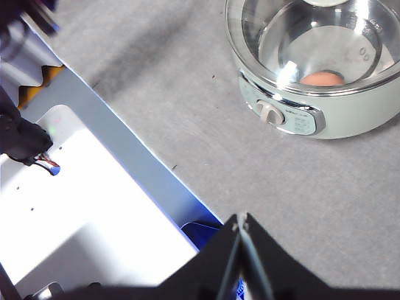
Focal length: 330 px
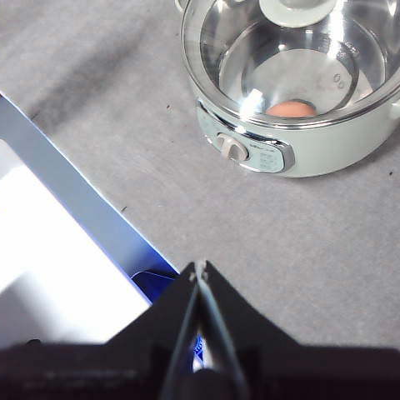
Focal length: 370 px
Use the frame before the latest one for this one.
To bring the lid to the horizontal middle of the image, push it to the left.
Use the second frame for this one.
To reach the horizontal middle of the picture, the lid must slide left.
